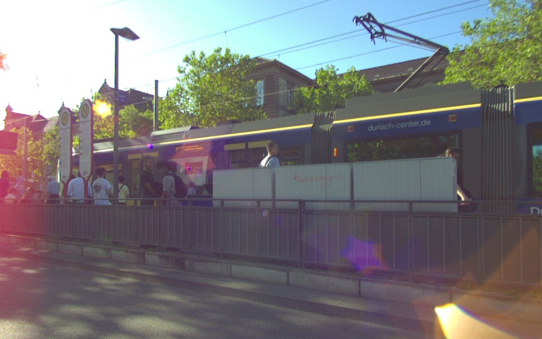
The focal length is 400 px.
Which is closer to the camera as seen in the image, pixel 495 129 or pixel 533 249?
pixel 533 249

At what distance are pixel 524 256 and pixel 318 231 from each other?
2.20 m

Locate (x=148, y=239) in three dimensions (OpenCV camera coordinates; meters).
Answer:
(-2.28, 1.26, 7.14)

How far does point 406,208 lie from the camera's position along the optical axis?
16.4 ft

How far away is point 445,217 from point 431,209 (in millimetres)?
215

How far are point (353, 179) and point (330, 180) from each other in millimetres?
305

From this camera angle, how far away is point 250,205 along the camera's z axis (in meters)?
6.14

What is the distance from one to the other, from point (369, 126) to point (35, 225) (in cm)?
832

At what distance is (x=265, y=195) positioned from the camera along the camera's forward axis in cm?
601

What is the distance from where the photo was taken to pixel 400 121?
341 inches

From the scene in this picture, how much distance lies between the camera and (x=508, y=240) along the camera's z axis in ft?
14.3

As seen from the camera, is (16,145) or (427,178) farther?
(16,145)

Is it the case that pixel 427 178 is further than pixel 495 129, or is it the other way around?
pixel 495 129

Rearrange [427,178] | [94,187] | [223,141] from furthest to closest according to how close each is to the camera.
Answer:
[223,141], [94,187], [427,178]

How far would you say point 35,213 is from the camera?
9333 millimetres

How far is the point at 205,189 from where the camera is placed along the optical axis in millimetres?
11295

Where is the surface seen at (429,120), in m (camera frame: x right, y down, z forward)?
(3.12, -0.93, 8.36)

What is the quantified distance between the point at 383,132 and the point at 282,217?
4.03m

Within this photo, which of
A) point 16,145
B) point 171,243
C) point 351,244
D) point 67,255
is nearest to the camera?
point 351,244

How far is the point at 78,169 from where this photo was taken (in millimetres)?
8625

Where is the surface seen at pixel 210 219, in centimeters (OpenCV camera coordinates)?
(-100, 80, 643)

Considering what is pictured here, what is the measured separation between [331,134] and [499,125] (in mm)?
3200

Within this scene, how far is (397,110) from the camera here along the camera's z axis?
29.1 feet
